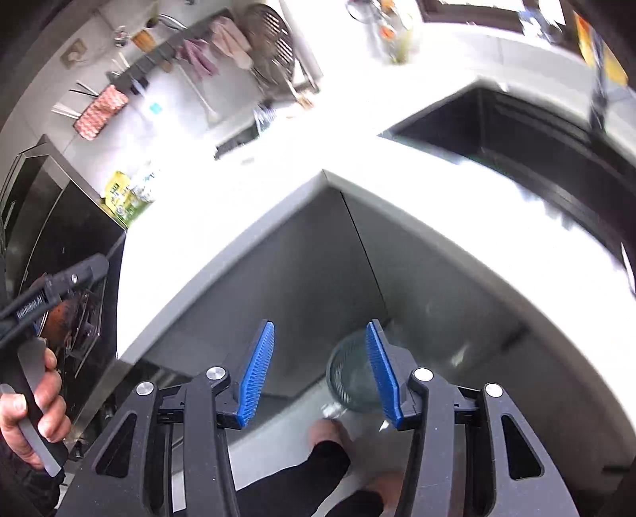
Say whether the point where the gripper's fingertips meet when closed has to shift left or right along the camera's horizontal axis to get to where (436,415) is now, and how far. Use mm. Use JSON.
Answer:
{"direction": "right", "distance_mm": 33}

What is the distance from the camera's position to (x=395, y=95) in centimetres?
41.2

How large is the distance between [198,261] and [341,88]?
58.0 cm

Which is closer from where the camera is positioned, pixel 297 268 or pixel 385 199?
pixel 385 199

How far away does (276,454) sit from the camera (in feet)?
2.69

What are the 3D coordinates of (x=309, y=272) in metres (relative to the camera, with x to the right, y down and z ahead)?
(-0.020, 0.003, 0.497)

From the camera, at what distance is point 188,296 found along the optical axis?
344 mm

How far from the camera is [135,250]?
0.49 meters

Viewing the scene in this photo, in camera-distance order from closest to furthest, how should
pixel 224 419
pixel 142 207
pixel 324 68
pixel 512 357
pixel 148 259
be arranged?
pixel 224 419
pixel 512 357
pixel 148 259
pixel 324 68
pixel 142 207

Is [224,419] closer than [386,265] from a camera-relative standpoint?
Yes

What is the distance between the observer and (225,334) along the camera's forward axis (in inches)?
18.23

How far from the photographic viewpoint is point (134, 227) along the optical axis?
1.969 feet

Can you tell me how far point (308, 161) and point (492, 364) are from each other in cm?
47.8

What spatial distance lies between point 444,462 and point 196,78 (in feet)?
3.04

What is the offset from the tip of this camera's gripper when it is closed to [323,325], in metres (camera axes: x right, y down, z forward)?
(0.010, 0.116, 0.543)

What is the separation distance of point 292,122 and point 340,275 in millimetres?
382

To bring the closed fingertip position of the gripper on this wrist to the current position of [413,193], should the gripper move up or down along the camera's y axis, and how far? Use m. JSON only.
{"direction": "up", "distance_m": 0.124}

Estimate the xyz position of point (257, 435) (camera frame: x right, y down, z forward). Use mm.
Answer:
(-280, 737, 894)

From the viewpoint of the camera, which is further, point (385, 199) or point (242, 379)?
point (385, 199)

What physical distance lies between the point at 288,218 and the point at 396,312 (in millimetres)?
531

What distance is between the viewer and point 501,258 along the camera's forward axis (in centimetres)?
17.5

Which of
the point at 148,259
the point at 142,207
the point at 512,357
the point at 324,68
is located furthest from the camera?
the point at 142,207

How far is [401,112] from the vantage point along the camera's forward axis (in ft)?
1.18

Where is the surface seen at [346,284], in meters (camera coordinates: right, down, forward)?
(0.068, 0.034, 0.608)

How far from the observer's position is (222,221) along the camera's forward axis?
14.51 inches

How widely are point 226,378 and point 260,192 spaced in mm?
343

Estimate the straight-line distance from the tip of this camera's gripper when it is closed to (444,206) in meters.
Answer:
0.19
